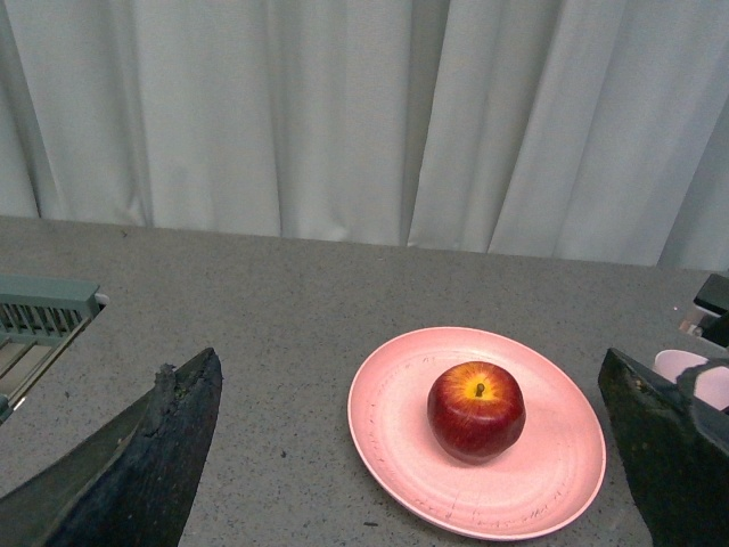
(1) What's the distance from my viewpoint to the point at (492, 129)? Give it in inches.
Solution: The point at (492, 129) sits about 24.3 inches away.
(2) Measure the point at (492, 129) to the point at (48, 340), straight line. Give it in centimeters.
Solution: I'd say 66.0 centimeters.
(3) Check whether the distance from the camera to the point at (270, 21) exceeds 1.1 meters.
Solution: no
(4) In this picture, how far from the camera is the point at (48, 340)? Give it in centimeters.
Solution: Roughly 59.9 centimeters from the viewpoint.
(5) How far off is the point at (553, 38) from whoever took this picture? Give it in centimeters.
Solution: 53.7 centimeters from the camera.
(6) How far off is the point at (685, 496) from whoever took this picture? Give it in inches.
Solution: I'd estimate 3.0 inches.
